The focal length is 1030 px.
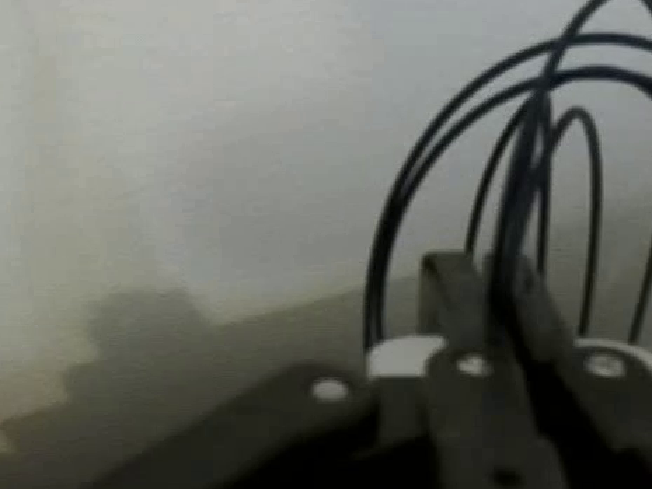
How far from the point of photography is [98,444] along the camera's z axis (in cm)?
77.9

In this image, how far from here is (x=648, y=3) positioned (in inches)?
21.48

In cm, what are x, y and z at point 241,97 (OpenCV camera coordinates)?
(-4.4, -7.7, 53.3)

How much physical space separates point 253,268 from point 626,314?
34.1 centimetres

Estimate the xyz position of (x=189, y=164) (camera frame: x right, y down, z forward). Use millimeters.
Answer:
(-75, -44, 564)

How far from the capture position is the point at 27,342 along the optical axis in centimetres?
65.2

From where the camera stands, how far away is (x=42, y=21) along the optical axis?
0.461m

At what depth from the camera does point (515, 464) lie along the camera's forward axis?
101 millimetres

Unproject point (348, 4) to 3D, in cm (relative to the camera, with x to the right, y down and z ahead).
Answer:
(1.1, -11.8, 50.2)

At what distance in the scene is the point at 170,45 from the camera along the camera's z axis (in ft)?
1.613

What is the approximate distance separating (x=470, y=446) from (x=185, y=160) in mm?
468

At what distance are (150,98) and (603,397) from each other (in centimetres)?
42.2

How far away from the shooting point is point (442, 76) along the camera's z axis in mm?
559

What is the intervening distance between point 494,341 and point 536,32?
44.1 centimetres

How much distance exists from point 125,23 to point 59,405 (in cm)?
34.2

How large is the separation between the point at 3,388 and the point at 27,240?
6.08 inches

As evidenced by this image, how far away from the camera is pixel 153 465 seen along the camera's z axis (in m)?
0.106

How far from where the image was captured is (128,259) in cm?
61.3
